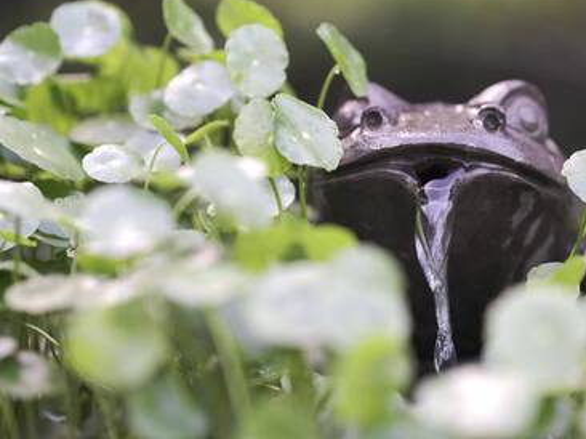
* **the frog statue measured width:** 158 mm
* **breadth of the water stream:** 17 mm
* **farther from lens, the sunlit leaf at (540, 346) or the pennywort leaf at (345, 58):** the pennywort leaf
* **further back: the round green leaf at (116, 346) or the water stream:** the water stream
